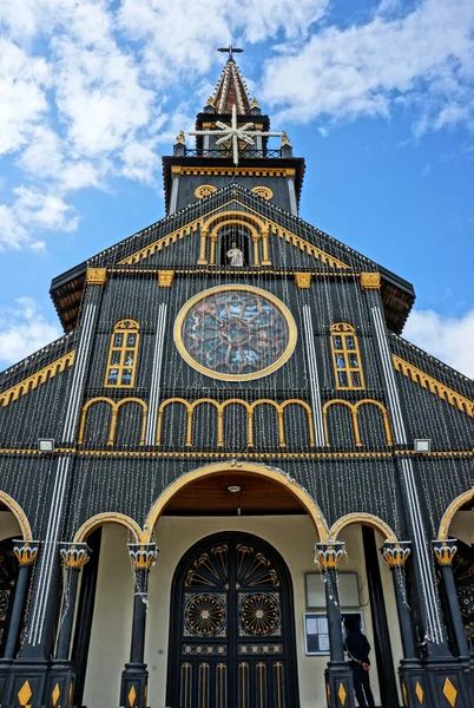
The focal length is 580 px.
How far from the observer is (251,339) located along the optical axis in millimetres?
15547

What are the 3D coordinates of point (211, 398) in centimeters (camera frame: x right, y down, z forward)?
(-62, 107, 1416)

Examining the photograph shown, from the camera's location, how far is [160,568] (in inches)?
587

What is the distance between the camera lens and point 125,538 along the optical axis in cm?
1510

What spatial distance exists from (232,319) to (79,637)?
344 inches

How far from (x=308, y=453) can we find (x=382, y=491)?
182cm

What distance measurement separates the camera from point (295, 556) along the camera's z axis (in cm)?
1517

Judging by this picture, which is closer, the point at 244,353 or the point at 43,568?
the point at 43,568

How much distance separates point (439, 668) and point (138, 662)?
577 cm

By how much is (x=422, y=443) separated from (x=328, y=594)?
396 cm

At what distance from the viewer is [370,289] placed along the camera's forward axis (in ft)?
53.8

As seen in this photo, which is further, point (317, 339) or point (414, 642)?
point (317, 339)

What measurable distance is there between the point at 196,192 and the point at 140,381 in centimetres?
1173

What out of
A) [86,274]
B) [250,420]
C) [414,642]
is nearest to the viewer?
[414,642]

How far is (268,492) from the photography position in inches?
576

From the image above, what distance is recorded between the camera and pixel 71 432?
13336 millimetres

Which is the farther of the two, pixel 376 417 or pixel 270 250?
pixel 270 250

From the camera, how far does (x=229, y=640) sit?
46.2 ft

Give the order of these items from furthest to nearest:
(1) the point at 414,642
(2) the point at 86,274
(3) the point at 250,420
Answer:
(2) the point at 86,274, (3) the point at 250,420, (1) the point at 414,642

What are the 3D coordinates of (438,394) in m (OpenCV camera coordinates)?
(4.96, 1.00, 14.37)

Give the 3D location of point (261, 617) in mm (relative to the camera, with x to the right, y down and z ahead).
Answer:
(598, 6525, 14422)

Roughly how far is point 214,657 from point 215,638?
41 centimetres

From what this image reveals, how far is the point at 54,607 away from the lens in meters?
11.5
